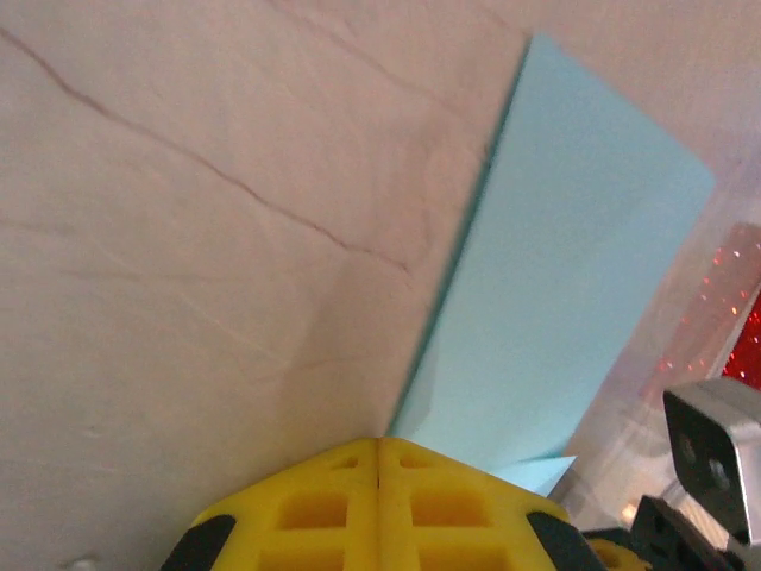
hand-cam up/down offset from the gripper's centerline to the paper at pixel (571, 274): 1.9 centimeters up
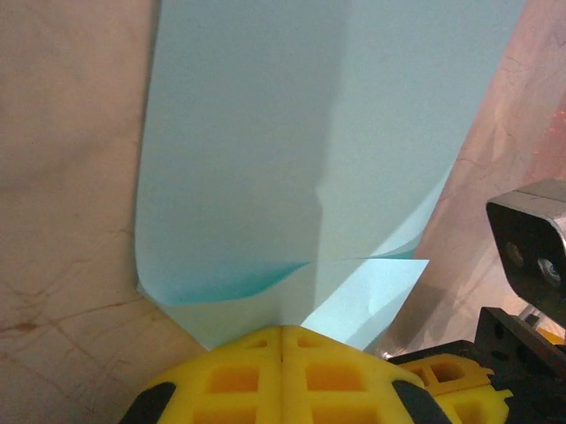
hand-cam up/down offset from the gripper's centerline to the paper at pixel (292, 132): 5.6 centimeters up
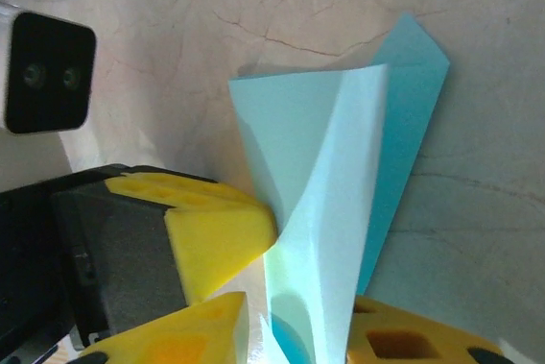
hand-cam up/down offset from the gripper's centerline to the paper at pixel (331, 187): 1.8 centimeters up
